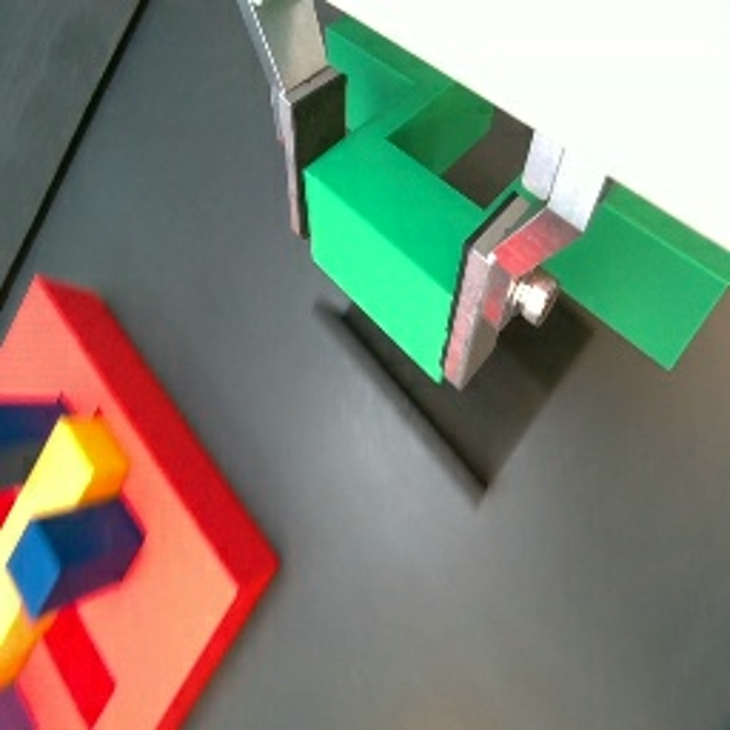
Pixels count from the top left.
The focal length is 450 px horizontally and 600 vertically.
1. How far does the point at (x=451, y=392) sit from the board at (x=172, y=486)? Answer in a sentence.
The distance of the board at (x=172, y=486) from the point at (x=451, y=392) is about 7.0 inches.
2. How far does the point at (x=303, y=249) sit from the point at (x=52, y=628)? Answer in a sentence.
In the real scene, the point at (x=52, y=628) and the point at (x=303, y=249) are separated by 10.5 inches, point to point.
3. How far is the board at (x=172, y=486) from where the picture was taken? Answer in a sentence.
The distance from the camera to the board at (x=172, y=486) is 10.8 inches.
4. Between the point at (x=588, y=84) and the point at (x=64, y=163), how far is it? Answer in a sentence.
The point at (x=588, y=84) lies at a distance from the point at (x=64, y=163) of about 17.9 inches.
5. The point at (x=132, y=417) and the point at (x=166, y=594): distance? Answer in a sentence.
The point at (x=132, y=417) and the point at (x=166, y=594) sit about 3.4 inches from each other.
